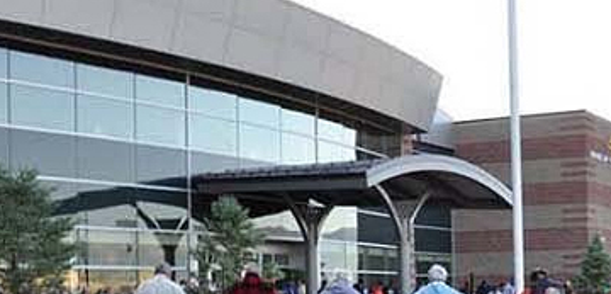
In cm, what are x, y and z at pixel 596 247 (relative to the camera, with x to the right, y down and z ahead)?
(1074, 369, 4326)

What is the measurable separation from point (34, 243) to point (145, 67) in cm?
1026

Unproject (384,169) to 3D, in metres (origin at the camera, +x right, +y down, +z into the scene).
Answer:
(1.93, 0.54, 29.06)

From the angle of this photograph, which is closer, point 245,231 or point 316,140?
point 245,231

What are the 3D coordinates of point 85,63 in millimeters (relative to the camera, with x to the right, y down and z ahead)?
(-5306, -2005, 29736)

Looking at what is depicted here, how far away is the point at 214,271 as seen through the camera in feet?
87.3

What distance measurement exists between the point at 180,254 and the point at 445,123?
2156cm

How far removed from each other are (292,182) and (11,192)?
9.78 meters

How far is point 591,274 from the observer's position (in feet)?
139

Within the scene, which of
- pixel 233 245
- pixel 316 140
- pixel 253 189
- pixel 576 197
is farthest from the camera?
pixel 576 197

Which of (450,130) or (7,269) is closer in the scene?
(7,269)

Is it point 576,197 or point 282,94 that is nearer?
point 282,94

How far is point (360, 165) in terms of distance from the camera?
1167 inches

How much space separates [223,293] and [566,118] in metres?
27.0

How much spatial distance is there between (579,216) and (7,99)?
27295mm

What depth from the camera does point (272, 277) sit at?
25.6 meters

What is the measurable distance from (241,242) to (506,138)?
24.9 m

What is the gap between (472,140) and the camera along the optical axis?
1977 inches

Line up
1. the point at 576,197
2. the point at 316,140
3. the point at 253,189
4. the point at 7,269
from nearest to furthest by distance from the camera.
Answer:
the point at 7,269 < the point at 253,189 < the point at 316,140 < the point at 576,197

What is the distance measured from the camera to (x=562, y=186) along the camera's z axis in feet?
159

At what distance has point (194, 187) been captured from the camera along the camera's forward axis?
3216cm

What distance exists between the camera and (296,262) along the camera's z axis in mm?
36780

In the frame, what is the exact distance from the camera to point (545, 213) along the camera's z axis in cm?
4887
